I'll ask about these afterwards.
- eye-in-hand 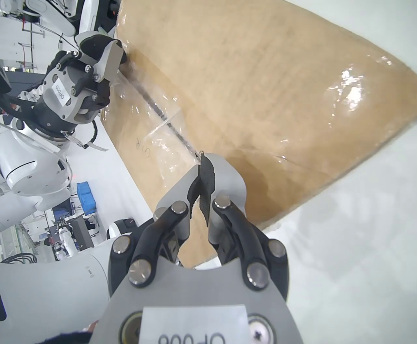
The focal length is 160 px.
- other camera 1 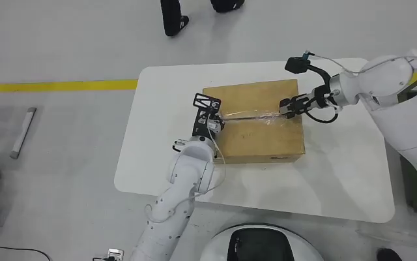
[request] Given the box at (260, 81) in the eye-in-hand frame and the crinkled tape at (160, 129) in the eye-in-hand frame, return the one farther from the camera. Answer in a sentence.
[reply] It's the crinkled tape.
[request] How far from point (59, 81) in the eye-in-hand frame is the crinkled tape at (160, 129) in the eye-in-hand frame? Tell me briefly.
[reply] Best guess: 150 mm.
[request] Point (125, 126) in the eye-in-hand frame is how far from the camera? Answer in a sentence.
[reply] I'd estimate 232 mm.
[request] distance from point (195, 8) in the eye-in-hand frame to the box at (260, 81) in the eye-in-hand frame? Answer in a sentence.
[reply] I'd say 96 mm.
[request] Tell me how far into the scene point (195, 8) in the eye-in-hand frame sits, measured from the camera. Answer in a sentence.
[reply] It's 132 mm away.
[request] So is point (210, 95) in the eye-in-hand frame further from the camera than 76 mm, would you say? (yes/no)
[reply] yes
